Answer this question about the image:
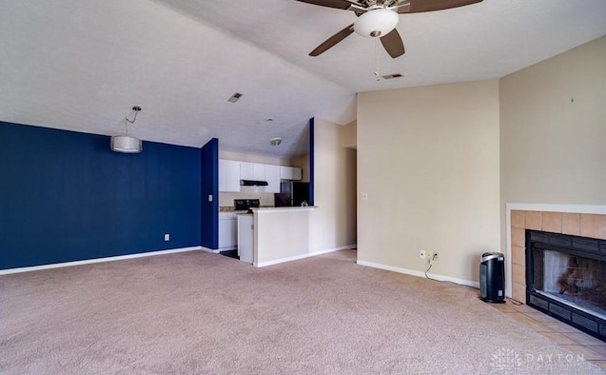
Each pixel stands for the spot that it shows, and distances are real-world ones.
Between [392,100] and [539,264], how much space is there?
9.15 feet

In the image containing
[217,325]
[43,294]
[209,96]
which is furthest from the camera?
[209,96]

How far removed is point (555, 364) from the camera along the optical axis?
80.0 inches

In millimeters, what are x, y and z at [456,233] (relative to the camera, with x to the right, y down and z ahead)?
(2043, 616, 3885)

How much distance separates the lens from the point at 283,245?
5.07 metres

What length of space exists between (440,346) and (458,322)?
579 millimetres

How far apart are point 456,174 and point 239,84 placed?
324cm

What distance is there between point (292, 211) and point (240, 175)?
1947 millimetres

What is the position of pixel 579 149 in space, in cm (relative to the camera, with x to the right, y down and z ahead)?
(254, -34, 267)

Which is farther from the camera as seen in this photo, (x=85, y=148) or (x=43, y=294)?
(x=85, y=148)

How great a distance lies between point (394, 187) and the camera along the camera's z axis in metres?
4.44

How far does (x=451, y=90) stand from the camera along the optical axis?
3.92 meters

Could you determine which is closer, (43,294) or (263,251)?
(43,294)

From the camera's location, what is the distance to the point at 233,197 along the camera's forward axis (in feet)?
22.1

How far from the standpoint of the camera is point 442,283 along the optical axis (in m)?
3.85

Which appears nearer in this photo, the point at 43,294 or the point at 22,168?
the point at 43,294

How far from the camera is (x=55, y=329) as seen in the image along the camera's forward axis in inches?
99.0

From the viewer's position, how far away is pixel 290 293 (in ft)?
11.2

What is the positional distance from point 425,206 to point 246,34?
3175 mm

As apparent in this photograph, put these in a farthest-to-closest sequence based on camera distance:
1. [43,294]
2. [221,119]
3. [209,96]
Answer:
[221,119] → [209,96] → [43,294]

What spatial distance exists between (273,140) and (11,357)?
16.3ft

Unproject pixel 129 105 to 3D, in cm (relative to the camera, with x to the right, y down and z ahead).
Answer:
(-255, -121, 428)

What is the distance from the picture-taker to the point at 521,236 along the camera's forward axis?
3.24 meters
